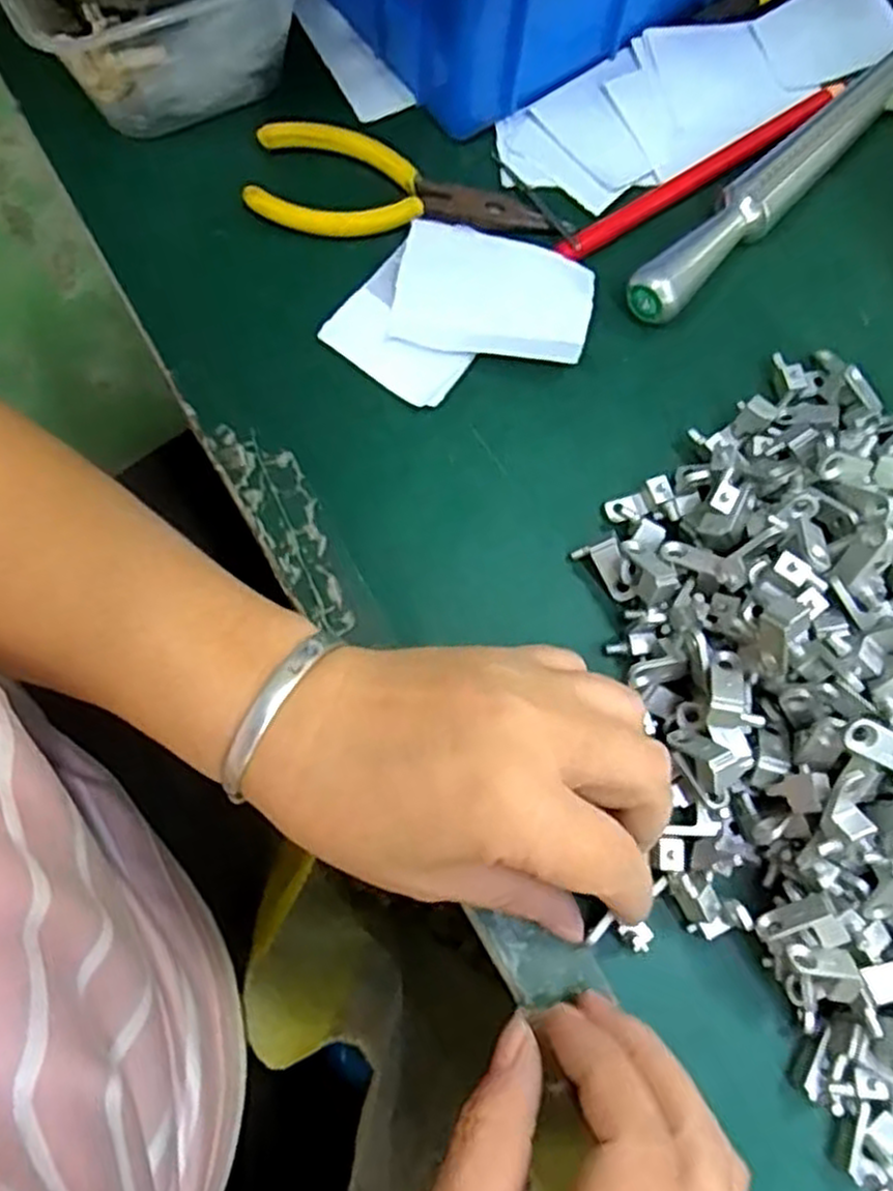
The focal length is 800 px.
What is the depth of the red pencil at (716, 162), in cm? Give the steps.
Opposite edges: (562, 254), (842, 90)
Real size across the view ≈ 13.3 cm
Apparent size = √((842 - 562)² + (254 - 90)²) = 324 px
Distance = focal length × real size / apparent size = 800 × 13.3 / 324 = 32.8 cm
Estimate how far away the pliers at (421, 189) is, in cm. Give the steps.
Opposite edges: (259, 145), (546, 216)
Real size across the view ≈ 11.7 cm
Apparent size = √((546 - 259)² + (216 - 145)²) = 296 px
Distance = focal length × real size / apparent size = 800 × 11.7 / 296 = 31.6 cm
